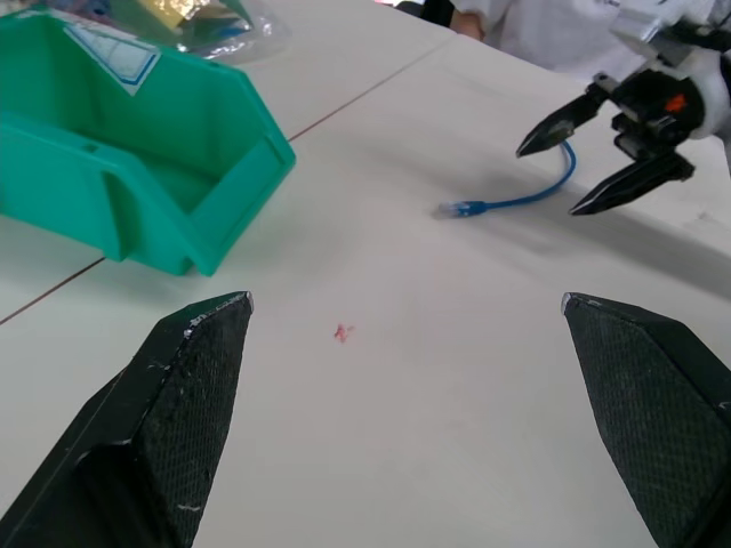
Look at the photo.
Of the spot at (644,419) and the spot at (409,226), the lower depth value goes to the spot at (644,419).
The spot at (395,62) is at a depth of 510 mm.
The depth at the spot at (26,219) is 246 mm.
The spot at (64,236) is at a depth of 248 mm.
Measured in 3D, the distance from the spot at (644,419) to the spot at (409,226) is 254 mm.
For the spot at (561,33) versus the spot at (514,201), closer to the camera is the spot at (514,201).
